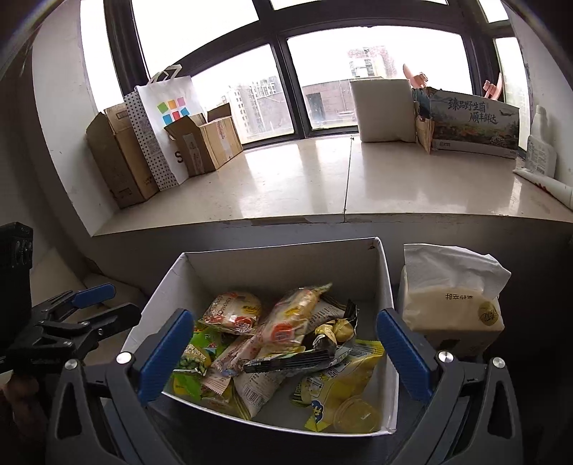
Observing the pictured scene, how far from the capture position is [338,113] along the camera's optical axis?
26.45 inches

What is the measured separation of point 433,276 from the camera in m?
0.191

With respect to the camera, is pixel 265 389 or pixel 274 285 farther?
pixel 274 285

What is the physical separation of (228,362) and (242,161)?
2.005 feet

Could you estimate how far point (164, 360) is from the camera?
7.3 cm

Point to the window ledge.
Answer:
[304,186]

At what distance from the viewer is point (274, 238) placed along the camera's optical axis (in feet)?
1.118

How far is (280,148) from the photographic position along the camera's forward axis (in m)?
0.664

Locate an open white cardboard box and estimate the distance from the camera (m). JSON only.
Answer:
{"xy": [272, 264], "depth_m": 0.295}

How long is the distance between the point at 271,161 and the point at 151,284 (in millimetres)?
552

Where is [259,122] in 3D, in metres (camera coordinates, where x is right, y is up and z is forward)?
(-0.091, 0.497, 0.773)

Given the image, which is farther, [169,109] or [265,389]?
[169,109]

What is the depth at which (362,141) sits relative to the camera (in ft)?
1.754

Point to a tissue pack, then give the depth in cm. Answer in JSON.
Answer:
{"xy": [451, 304], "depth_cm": 17.9}

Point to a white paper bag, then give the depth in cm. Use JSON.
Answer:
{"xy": [168, 118], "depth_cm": 59.9}

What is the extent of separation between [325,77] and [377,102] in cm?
28.3

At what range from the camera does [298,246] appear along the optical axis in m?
0.269

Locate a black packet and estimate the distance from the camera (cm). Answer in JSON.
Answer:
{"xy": [304, 358], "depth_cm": 15.5}

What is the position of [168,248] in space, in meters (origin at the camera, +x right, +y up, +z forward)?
(-0.262, -0.002, 0.456)

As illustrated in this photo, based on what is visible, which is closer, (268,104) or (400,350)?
(400,350)

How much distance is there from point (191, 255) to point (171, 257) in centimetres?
19.6

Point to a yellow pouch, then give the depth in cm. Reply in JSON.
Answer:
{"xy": [336, 390], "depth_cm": 17.2}

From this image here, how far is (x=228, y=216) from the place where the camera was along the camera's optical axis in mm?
361
